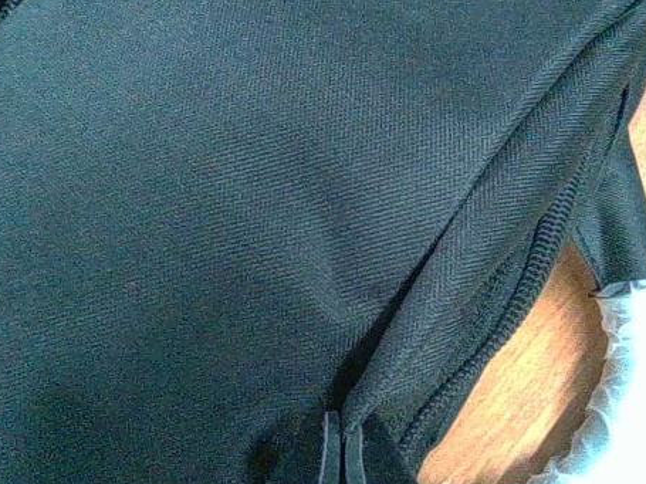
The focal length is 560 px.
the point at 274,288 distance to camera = 10 cm
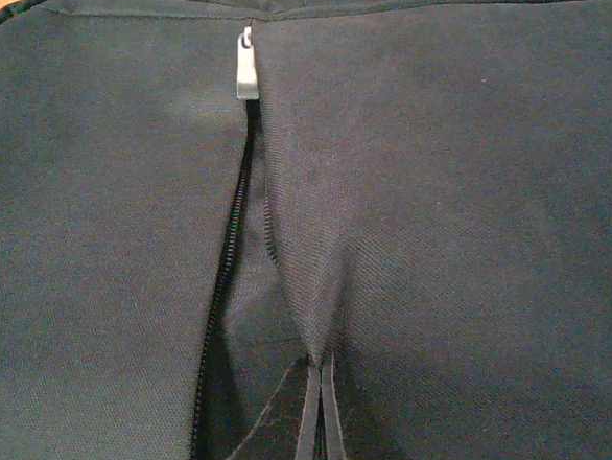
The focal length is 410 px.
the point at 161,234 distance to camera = 15 cm
